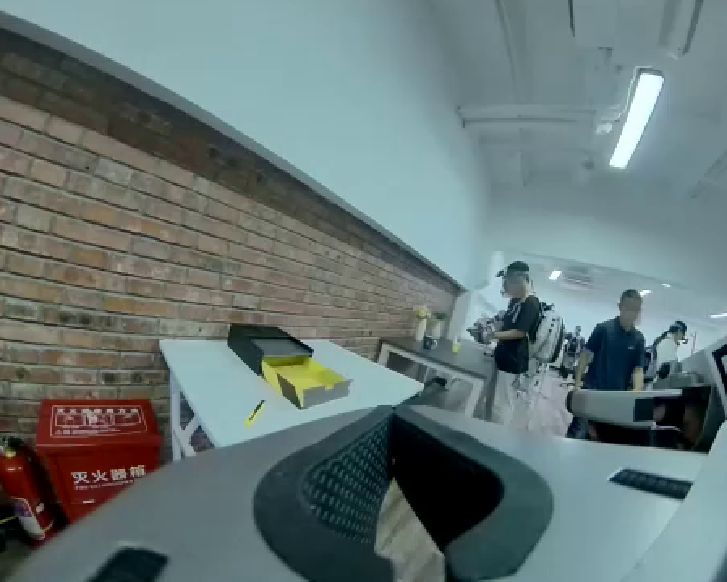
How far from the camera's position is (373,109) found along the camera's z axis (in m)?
1.016

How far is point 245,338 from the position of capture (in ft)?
2.471

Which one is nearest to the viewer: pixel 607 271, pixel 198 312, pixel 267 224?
pixel 198 312

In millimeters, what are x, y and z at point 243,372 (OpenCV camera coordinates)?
(-356, 237, 676)

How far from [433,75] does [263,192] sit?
4.955ft

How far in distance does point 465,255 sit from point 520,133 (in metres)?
1.550

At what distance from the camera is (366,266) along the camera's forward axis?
1484 mm

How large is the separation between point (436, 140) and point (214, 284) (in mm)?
1696

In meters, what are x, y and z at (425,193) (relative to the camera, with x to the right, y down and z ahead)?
(0.422, -0.684, 1.605)

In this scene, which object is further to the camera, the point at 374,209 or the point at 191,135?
the point at 374,209

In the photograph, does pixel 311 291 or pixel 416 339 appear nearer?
pixel 311 291

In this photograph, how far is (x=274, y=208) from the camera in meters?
0.923

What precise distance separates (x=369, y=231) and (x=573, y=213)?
3061 millimetres

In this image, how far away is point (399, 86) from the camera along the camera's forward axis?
3.645ft

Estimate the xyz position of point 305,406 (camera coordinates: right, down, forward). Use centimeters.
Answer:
(-14.9, 28.7, 57.8)

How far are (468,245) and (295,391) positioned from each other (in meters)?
2.692

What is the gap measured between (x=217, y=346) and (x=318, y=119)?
89.9cm

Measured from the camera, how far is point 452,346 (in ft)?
6.799

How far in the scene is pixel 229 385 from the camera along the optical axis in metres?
0.581

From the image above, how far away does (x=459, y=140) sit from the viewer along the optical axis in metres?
1.914

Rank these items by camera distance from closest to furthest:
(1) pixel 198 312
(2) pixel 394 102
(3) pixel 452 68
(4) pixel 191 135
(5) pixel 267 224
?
(4) pixel 191 135 < (1) pixel 198 312 < (5) pixel 267 224 < (2) pixel 394 102 < (3) pixel 452 68

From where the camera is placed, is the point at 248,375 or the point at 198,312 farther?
the point at 198,312

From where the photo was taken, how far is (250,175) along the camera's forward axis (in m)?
0.808
